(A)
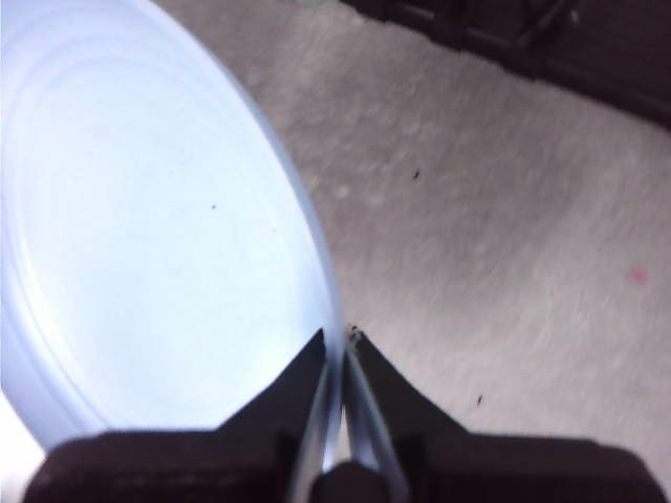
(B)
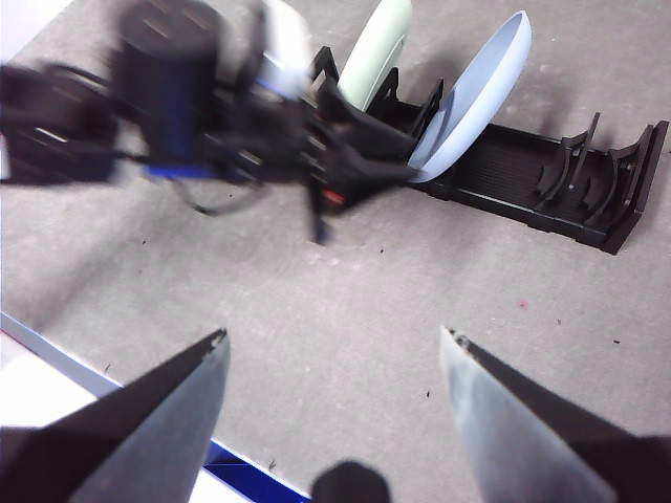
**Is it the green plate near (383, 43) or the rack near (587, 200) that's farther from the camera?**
The rack.

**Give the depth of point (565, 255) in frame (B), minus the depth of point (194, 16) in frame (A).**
12.7cm.

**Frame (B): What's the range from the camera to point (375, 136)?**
39.9cm.

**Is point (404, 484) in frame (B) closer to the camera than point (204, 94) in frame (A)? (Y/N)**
N.

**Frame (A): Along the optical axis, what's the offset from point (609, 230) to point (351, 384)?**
-20.8cm.

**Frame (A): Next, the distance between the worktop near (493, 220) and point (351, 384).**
25.1cm.

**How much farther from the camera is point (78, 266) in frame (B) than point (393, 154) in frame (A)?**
24.8cm.

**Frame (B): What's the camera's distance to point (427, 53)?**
67.8cm.

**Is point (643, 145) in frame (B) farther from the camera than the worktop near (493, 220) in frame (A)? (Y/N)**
Y.

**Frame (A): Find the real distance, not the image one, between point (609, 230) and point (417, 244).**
12.6cm.

